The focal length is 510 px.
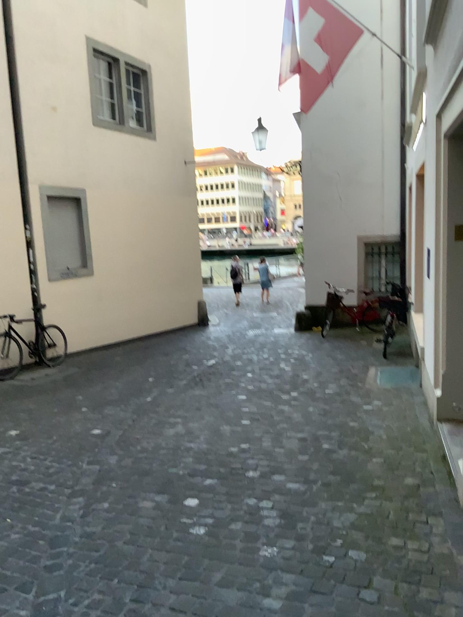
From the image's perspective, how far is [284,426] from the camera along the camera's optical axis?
4.36 metres

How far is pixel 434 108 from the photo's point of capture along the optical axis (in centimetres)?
390

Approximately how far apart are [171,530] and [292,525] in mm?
641

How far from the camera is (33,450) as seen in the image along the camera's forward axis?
13.5 ft

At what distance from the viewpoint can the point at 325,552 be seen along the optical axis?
2418 millimetres

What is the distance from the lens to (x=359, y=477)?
10.7ft

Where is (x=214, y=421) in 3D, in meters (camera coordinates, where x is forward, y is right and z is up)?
(4.59, -0.14, -1.08)

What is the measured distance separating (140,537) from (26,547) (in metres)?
0.60

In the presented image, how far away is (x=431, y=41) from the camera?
363 cm

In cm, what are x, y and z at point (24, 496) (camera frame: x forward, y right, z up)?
(332, -134, -126)

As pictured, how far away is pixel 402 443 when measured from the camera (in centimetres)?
381

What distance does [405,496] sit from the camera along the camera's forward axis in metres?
2.96

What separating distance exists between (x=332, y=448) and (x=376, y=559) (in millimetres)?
1467

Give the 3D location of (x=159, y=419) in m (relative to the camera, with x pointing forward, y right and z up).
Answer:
(4.75, -0.66, -1.09)

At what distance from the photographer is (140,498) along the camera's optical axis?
314 centimetres

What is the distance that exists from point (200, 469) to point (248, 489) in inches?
19.0
